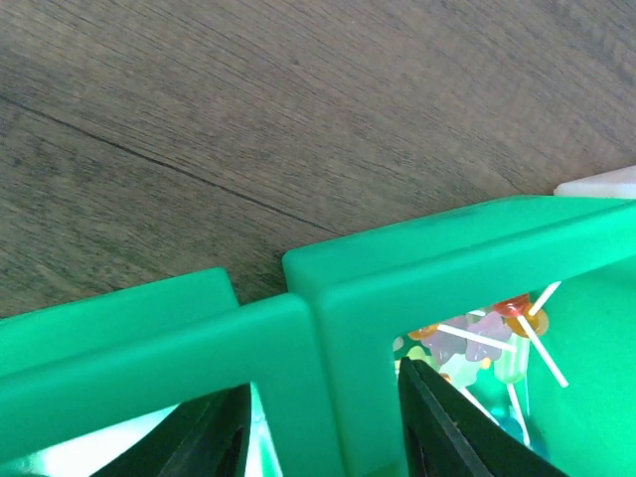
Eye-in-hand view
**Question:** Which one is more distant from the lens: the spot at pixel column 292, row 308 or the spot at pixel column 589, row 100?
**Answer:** the spot at pixel column 589, row 100

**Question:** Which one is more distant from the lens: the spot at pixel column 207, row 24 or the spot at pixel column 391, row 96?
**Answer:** the spot at pixel column 391, row 96

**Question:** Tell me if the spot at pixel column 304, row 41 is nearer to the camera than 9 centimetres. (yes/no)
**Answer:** no

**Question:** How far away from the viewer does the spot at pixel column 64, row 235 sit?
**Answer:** 11.5 centimetres

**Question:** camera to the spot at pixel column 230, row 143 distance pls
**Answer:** 12.6 centimetres

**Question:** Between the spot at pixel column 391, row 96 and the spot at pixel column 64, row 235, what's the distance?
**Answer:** 11.6 centimetres

